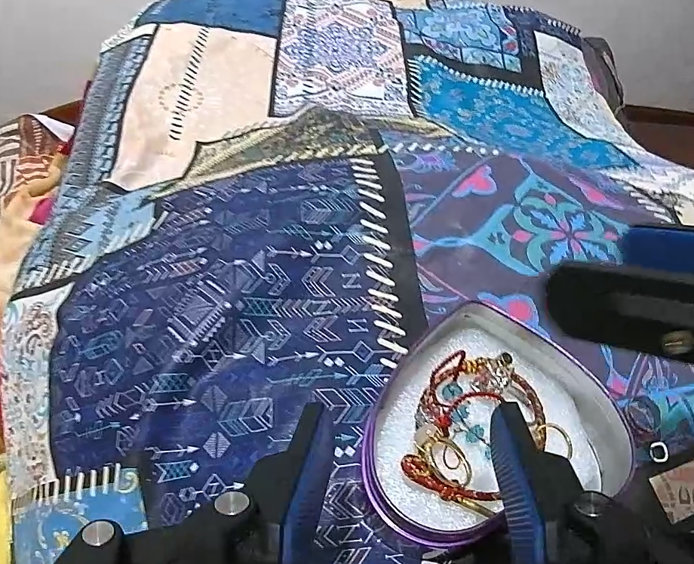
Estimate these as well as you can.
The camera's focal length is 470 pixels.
Pixel (627, 148) lies at roughly 52.6 centimetres from the camera.
The distance between the lens and pixel (262, 78) is 53.6 centimetres.
Between pixel (279, 275) and pixel (500, 110), the one that lies farther from the camera is pixel (500, 110).
From the look of it, pixel (69, 72) is 120.2 centimetres from the camera.
Between pixel (150, 120) and pixel (572, 255), the object deeper in the scene is pixel (150, 120).
The Euclidean distance from pixel (279, 275) to pixel (500, 110) measures 46.6 centimetres.
